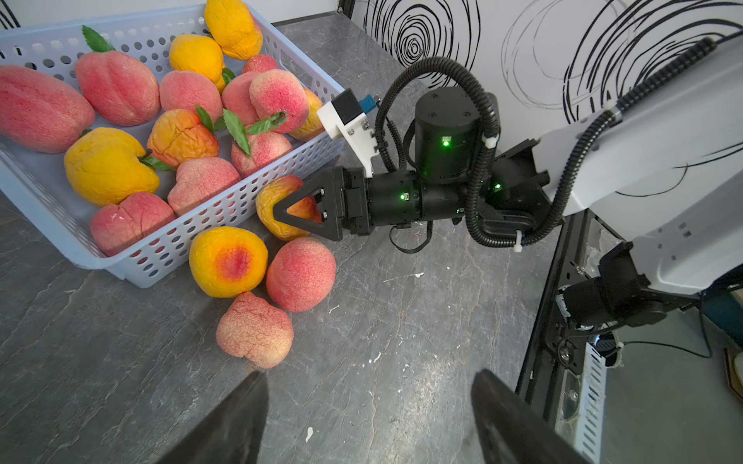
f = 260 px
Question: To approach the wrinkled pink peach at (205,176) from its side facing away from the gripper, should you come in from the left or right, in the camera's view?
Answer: Left.

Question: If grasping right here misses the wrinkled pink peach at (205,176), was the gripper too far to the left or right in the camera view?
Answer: Right.

